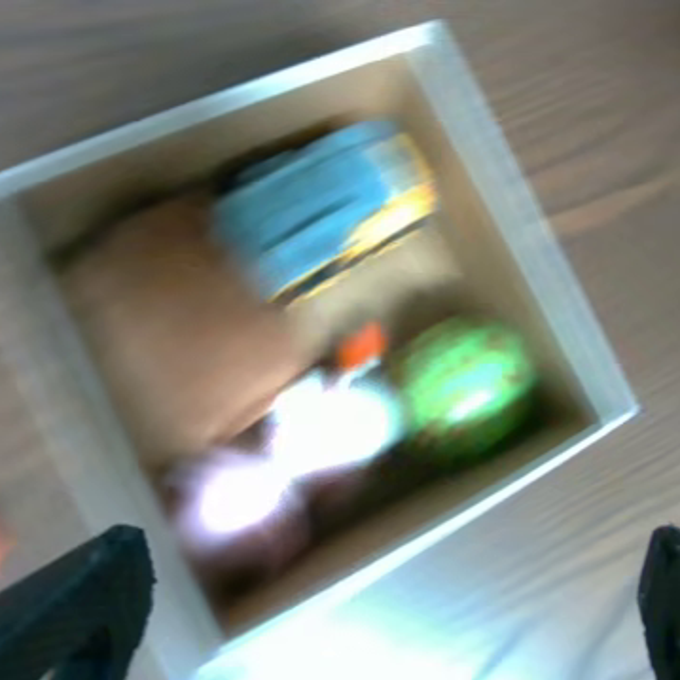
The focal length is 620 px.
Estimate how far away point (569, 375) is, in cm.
25.8
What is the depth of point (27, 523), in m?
0.291
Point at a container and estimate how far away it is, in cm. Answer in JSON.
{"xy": [483, 262], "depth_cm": 28.5}
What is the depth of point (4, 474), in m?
0.292
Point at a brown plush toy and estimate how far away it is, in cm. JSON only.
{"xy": [194, 343], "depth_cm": 24.3}
